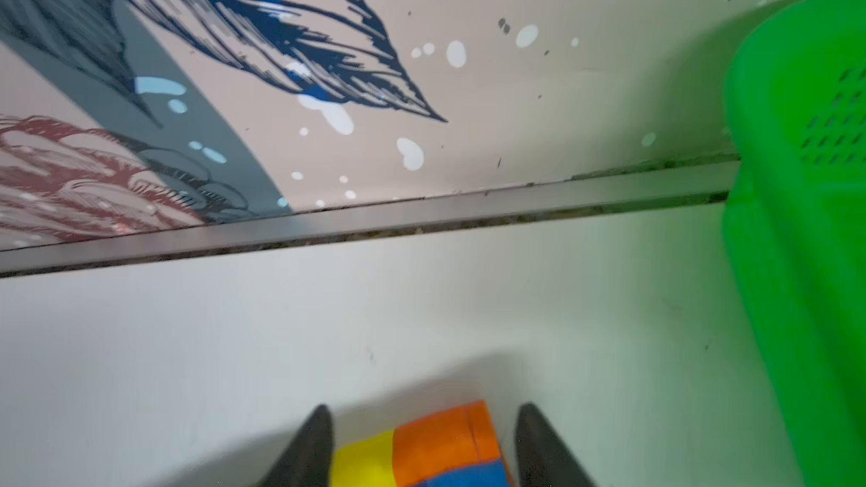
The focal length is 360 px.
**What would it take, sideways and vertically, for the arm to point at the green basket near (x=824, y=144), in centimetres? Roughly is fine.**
21 cm to the right and 3 cm up

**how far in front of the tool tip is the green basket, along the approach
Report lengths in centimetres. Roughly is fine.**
12 cm

